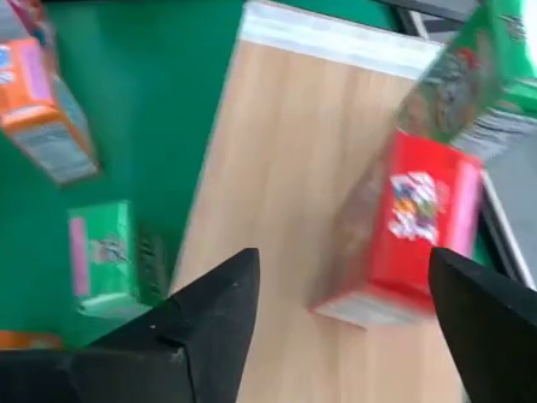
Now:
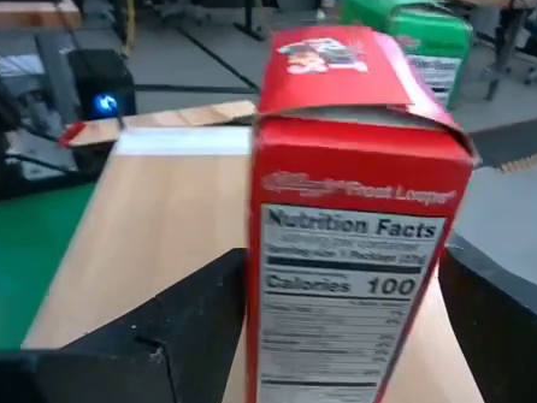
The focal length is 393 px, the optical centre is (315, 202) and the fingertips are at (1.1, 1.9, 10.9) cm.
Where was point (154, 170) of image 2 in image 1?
[272, 67]
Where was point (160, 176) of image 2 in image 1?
[276, 76]
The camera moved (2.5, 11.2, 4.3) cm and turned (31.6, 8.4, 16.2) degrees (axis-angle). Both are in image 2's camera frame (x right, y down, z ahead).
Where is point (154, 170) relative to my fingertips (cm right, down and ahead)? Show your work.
Match in image 1: (272, 67)
Lens distortion: small
With the camera's turn undone = (272, 67) rotated by (-31.6, -8.4, -16.2) degrees = (208, 313)
Disparity in y = 313 - 170 = 143 px
Pixels from centre = 313 - 202 = 111 px
Depth = (focal length * move down - pixels from centre * move ahead) / disparity = (393 * 11.2 - 111 * 4.3) / 143 = (4401.6 - 477.3) / 143 = 3924.3 / 143 = 27.4 cm
Right of the camera = (x - centre x) * depth / focal length = (154 - 315) * 27.4 / 393 = -11.2 cm
Down from the camera = (y - centre y) * depth / focal length = (170 - 202) * 27.4 / 393 = -2.2 cm
Offset = (right, down, depth) - fingertips = (-11.2, -2.2, 27.4) - (1.1, 1.9, 10.9) = (-12.3, -4.1, 16.5) cm
Would the fingertips close on that exact spot? no
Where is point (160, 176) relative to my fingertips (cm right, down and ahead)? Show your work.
Match in image 1: (276, 76)
Lens distortion: small
With the camera's turn undone = (276, 76) rotated by (-31.6, -8.4, -16.2) degrees = (214, 321)
Disparity in y = 321 - 176 = 145 px
Pixels from centre = 321 - 202 = 119 px
Depth = (focal length * move down - pixels from centre * move ahead) / disparity = (393 * 11.2 - 119 * 4.3) / 145 = (4401.6 - 511.7) / 145 = 3889.9 / 145 = 26.8 cm
Right of the camera = (x - centre x) * depth / focal length = (160 - 315) * 26.8 / 393 = -10.6 cm
Down from the camera = (y - centre y) * depth / focal length = (176 - 202) * 26.8 / 393 = -1.8 cm
Offset = (right, down, depth) - fingertips = (-10.6, -1.8, 26.8) - (1.1, 1.9, 10.9) = (-11.7, -3.7, 15.9) cm
Would the fingertips close on that exact spot? no
